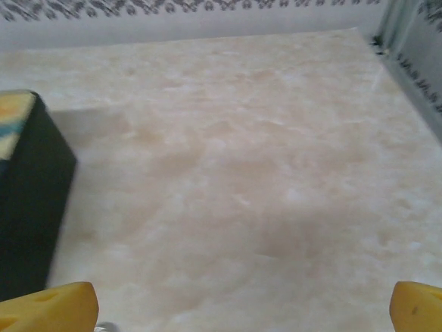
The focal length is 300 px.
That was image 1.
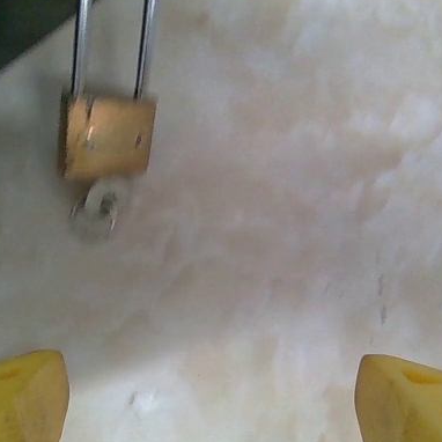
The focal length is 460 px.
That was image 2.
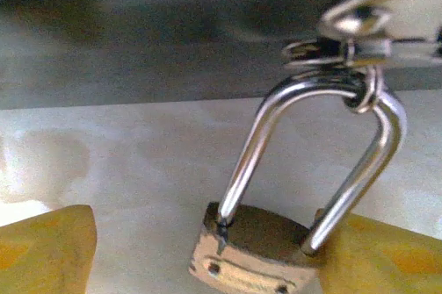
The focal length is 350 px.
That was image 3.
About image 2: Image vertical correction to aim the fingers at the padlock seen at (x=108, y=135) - up
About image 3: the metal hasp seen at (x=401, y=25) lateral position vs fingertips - right 25 millimetres
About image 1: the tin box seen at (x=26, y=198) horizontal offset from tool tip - left 166 millimetres
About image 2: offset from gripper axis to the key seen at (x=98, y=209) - left 40 millimetres / up 2 millimetres
